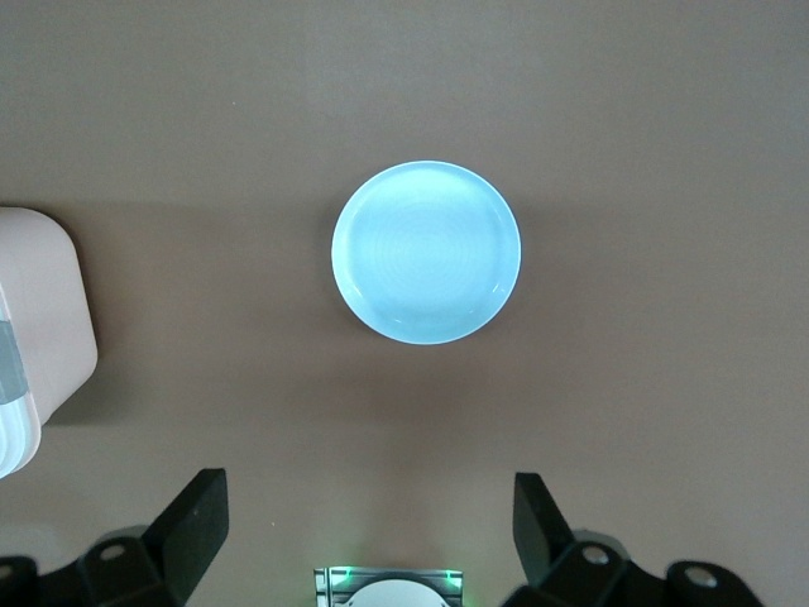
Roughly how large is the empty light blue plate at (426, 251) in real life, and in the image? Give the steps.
Physical size ≈ 18.6 cm
Edges: (331, 252), (521, 252)
Size in pixels = 521 - 331 = 190 px
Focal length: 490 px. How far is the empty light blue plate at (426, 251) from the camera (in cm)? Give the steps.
Distance from the camera = focal length · physical size / size in pixels = 490 · 18.6 / 190 = 48.0 cm
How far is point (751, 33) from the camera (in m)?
0.424
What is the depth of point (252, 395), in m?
0.556
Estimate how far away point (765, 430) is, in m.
0.566
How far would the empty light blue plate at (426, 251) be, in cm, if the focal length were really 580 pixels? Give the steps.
Distance from the camera = focal length · physical size / size in pixels = 580 · 18.6 / 190 = 56.8 cm
